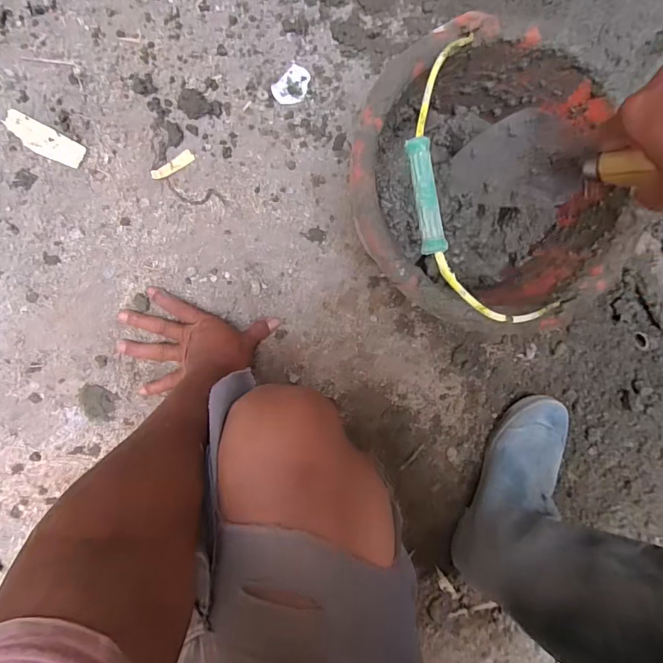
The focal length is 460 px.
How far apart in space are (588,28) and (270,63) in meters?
0.440

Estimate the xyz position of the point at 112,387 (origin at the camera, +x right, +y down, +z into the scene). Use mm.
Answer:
(-270, 68, 541)

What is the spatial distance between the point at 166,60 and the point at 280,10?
0.164 metres

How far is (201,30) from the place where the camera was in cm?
54.4

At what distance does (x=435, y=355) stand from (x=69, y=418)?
1.549ft

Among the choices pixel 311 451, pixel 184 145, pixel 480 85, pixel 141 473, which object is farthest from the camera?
pixel 184 145

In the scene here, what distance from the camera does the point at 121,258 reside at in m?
0.536

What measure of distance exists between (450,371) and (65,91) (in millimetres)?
612

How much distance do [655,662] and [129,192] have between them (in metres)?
0.681

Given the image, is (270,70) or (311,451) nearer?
(311,451)

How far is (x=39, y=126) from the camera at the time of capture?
50.8 centimetres

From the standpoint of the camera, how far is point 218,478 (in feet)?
1.136

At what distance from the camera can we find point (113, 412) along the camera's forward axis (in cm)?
55.0

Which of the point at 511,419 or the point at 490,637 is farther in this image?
the point at 490,637

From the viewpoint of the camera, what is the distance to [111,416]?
551mm

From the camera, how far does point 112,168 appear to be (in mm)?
531

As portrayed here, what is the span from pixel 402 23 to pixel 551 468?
0.630 m

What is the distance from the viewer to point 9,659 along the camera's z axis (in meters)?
0.178

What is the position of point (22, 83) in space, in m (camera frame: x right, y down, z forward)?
(-0.379, -0.304, 0.501)

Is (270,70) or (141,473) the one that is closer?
(141,473)

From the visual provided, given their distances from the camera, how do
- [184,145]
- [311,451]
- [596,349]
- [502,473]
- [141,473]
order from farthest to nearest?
[596,349], [502,473], [184,145], [311,451], [141,473]

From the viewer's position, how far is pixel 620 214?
1.568 ft

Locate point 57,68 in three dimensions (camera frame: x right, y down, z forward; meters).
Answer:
(-0.340, -0.326, 0.511)
